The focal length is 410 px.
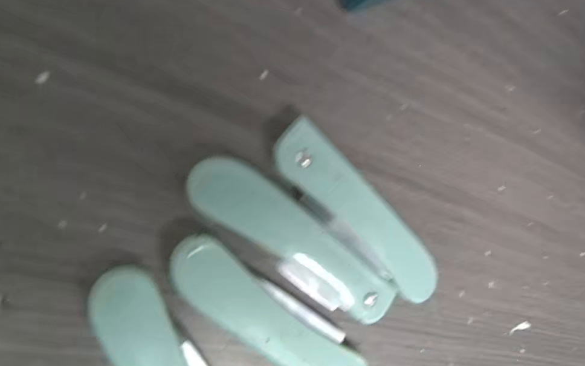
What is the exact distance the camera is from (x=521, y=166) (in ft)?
0.696

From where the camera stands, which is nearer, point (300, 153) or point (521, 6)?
point (300, 153)

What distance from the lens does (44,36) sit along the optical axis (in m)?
0.144

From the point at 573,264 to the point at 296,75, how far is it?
8.02 inches

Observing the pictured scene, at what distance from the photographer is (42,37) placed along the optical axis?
0.471ft

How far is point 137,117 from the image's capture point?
151 mm

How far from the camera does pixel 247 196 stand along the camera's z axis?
0.509 feet

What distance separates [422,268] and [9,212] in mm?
154

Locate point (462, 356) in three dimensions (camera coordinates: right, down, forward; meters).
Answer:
(0.092, 0.088, 0.199)

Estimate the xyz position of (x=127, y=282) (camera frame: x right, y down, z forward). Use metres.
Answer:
(-0.053, 0.032, 0.141)

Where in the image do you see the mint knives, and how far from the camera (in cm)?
[257, 218], 15.6 cm

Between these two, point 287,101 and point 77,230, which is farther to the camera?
point 287,101

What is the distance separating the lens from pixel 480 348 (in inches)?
7.98

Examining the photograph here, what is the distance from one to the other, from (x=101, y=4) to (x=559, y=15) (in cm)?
22.5

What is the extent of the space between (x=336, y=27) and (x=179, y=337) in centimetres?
13.0

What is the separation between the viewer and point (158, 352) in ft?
0.463

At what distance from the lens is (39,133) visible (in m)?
0.142

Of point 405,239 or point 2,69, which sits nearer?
point 2,69
